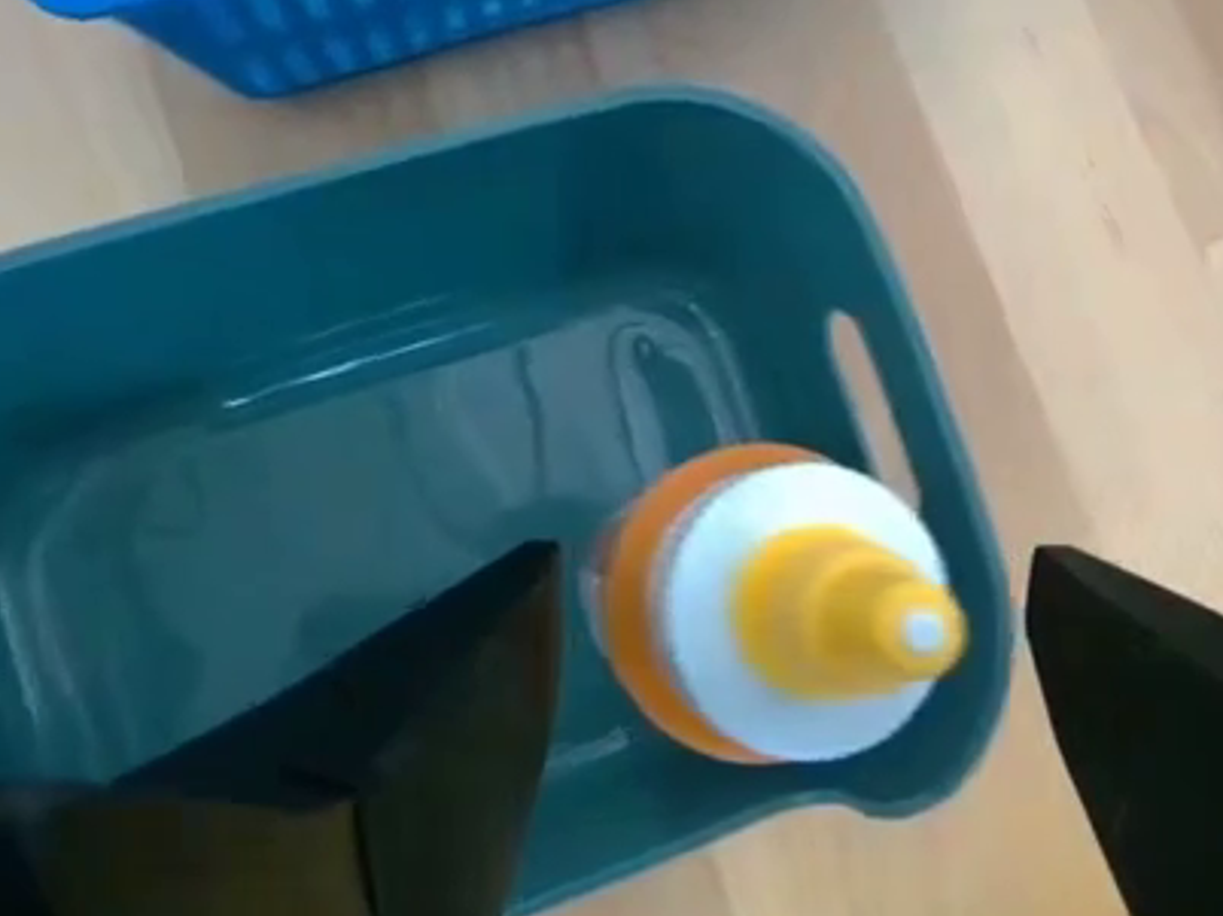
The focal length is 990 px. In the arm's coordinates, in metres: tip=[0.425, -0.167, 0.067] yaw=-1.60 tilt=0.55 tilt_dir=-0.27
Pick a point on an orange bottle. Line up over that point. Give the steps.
Orange bottle: at (774, 604)
Where the gripper would land: (809, 590)
Offset right in the image ≈ -0.009 m
Offset up in the image ≈ -0.001 m
Image right, in the arm's axes = (cos(yaw), sin(yaw)) = (cos(-1.60), sin(-1.60)) = (-0.029, -1.000)
Image up, in the arm's axes = (-sin(yaw), cos(yaw)) = (1.000, -0.029)
Move = offset right × image right + offset up × image up = -0.009 × (-0.029, -1.000) + (-0.001) × (1.000, -0.029) = (-0.001, 0.009) m
New position = tip + move = (0.425, -0.167) + (-0.001, 0.009) = (0.424, -0.158) m
Distance to move = √((-0.001)² + 0.009²) = 0.009 m
Lined up already (within 0.02 m)? 0.009 < 0.02, so yes
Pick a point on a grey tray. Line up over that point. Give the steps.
Grey tray: at (114, 458)
Where the gripper would land: (809, 590)
Offset right in the image ≈ -0.104 m
Offset up in the image ≈ 0.021 m
Image right, in the arm's axes = (cos(yaw), sin(yaw)) = (cos(-1.60), sin(-1.60)) = (-0.029, -1.000)
Image up, in the arm's axes = (-sin(yaw), cos(yaw)) = (1.000, -0.029)
Move = offset right × image right + offset up × image up = -0.104 × (-0.029, -1.000) + 0.021 × (1.000, -0.029) = (0.024, 0.103) m
New position = tip + move = (0.425, -0.167) + (0.024, 0.103) = (0.449, -0.064) m
Distance to move = √(0.024² + 0.103²) = 0.106 m
Lined up already (within 0.02 m)? 0.106 ≥ 0.02, so no
